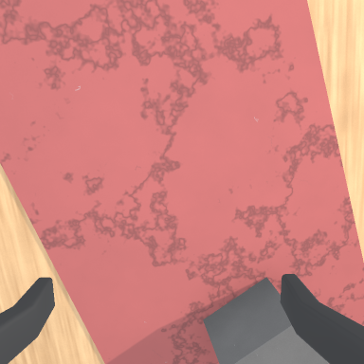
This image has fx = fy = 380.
The depth of the block at (257,331) is 28 cm.
The Euclidean distance from pixel (278,253) to the block at (257,331) measures 7 cm.
From where the picture was taken, pixel (342,267) is about 34 cm away.
The distance from the camera to pixel (82,75) is 26 cm.
